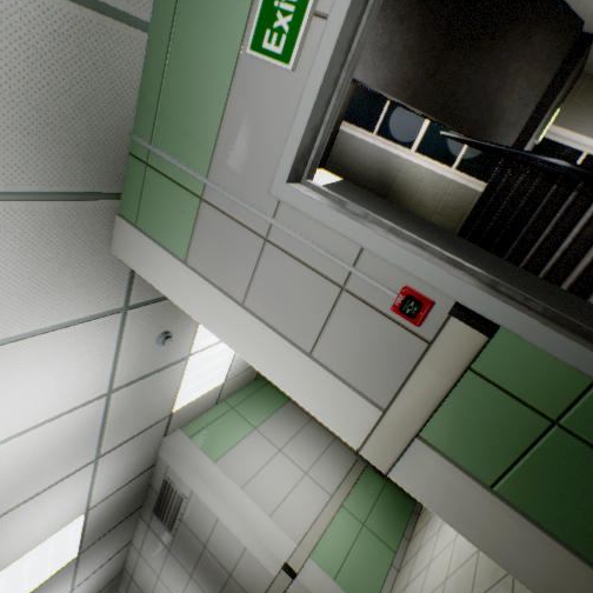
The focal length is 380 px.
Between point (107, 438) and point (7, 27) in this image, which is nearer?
point (7, 27)

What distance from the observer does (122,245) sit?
103 inches

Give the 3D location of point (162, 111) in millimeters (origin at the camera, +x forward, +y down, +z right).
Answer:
(2182, -1080, -780)

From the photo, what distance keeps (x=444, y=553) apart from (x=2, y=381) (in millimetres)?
4100

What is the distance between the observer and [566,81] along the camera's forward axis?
4.78m

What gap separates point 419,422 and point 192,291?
1491 mm

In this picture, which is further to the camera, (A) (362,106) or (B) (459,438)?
(A) (362,106)

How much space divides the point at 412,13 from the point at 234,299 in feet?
10.6

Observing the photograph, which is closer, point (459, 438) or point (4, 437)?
point (459, 438)

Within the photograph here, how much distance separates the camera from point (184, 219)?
2.28 metres

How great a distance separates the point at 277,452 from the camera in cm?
560

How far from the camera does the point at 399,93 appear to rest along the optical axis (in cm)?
386

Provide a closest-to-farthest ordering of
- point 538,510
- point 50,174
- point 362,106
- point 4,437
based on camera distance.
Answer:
point 538,510, point 50,174, point 4,437, point 362,106

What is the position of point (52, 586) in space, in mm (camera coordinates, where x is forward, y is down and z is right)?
(4814, 3720, -3137)

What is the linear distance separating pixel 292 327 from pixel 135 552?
644cm

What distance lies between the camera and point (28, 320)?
249 cm

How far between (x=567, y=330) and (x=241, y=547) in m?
4.73

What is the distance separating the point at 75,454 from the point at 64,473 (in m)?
0.23

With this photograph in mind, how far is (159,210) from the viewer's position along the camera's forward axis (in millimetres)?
2382

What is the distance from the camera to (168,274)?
2427mm

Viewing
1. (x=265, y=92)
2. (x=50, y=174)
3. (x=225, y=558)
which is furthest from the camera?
(x=225, y=558)

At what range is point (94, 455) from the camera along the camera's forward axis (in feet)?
13.0

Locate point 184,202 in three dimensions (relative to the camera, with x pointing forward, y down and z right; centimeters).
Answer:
(225, -56, -68)
